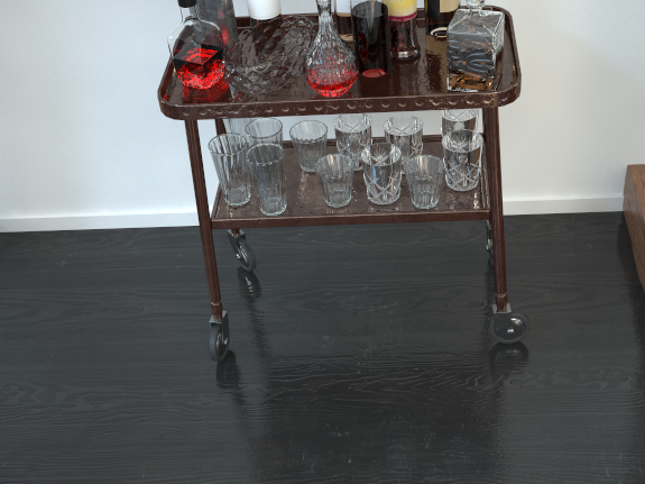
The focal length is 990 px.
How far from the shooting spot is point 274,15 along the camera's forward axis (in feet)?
7.31

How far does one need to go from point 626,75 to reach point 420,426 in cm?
107

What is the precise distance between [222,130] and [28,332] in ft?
2.51

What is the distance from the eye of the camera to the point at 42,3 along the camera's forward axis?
8.48ft

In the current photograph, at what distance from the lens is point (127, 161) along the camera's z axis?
2.87 meters

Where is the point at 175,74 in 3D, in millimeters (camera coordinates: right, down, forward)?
(-322, -366, 2236)

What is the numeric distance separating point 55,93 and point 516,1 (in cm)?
124

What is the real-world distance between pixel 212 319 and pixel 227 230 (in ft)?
1.17

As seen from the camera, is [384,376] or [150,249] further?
[150,249]

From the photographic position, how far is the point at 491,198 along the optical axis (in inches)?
87.0

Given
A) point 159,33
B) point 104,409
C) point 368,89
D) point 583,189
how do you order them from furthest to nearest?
point 583,189 > point 159,33 > point 104,409 > point 368,89

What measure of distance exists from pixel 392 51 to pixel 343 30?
0.14 metres

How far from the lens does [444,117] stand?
241 cm

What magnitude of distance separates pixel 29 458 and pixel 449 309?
1.10 m

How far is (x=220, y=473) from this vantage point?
225cm

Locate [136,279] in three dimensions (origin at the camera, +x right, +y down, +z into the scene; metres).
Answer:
(-0.52, 0.11, 2.82)

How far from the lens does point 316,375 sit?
2.46 m

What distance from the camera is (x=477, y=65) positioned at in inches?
79.4

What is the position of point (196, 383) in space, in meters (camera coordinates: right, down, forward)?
(-0.31, 0.35, 2.48)

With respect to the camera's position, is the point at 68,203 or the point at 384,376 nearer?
the point at 384,376

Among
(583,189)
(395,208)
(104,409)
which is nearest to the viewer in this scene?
(395,208)

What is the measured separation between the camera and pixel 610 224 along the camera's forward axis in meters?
2.81

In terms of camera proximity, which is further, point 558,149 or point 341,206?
point 558,149
